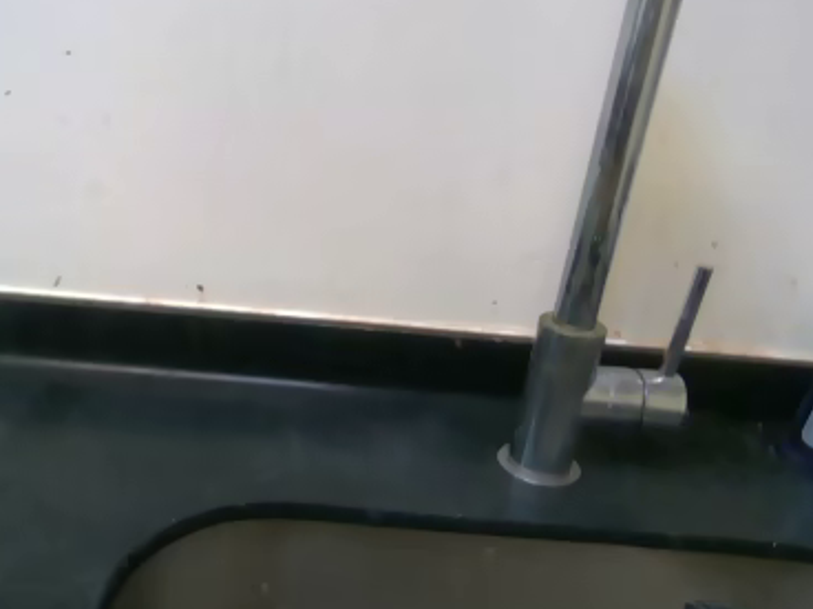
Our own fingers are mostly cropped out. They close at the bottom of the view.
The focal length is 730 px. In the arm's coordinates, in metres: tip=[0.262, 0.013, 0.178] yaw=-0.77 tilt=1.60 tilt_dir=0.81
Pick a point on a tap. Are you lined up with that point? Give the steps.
Tap: pixel (621, 146)
Where the gripper would land if lowered straight down: below the image
Error right in the image ~ 0.144 m
Error up in the image ~ 0.303 m
Image right, in the arm's axes = (cos(yaw), sin(yaw)) = (cos(-0.77), sin(-0.77)) = (0.718, -0.696)
Image up, in the arm's axes = (-sin(yaw), cos(yaw)) = (0.696, 0.718)
Move = error right * image right + error up * image up = 0.144 * (0.718, -0.696) + 0.303 * (0.696, 0.718) = (0.314, 0.117) m
Goal = tip + move = (0.262, 0.013) + (0.314, 0.117) = (0.576, 0.130) m
Distance to move = sqrt(0.314**2 + 0.117**2) = 0.335 m
Lined up (within 0.02 m)? 0.335 >= 0.02, so no
